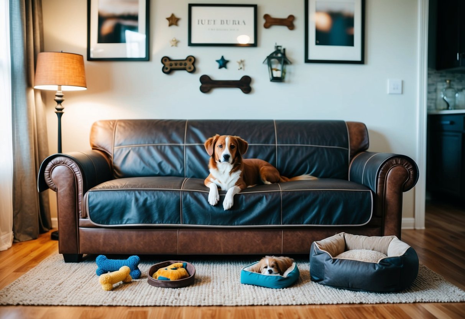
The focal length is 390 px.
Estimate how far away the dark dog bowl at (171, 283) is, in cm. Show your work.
Endpoints: (147, 274), (195, 274)
Physical size ~ 25.8 cm
Size in pixels = 195 - 147 = 48 px
Distance = focal length * physical size / size in pixels = 390 * 25.8 / 48 = 209.6 cm
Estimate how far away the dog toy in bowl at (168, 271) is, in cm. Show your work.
Endpoints: (152, 276), (187, 271)
Physical size ~ 19.4 cm
Size in pixels = sqrt((187 - 152)**2 + (276 - 271)**2) = 35 px
Distance = focal length * physical size / size in pixels = 390 * 19.4 / 35 = 216.2 cm
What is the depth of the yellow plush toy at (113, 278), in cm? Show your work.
Endpoints: (99, 282), (130, 270)
Physical size ~ 17.6 cm
Size in pixels = sqrt((130 - 99)**2 + (282 - 270)**2) = 33 px
Distance = focal length * physical size / size in pixels = 390 * 17.6 / 33 = 208.0 cm
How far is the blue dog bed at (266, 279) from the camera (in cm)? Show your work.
Endpoints: (240, 275), (299, 275)
Physical size ~ 31.7 cm
Size in pixels = 299 - 240 = 59 px
Distance = focal length * physical size / size in pixels = 390 * 31.7 / 59 = 209.5 cm
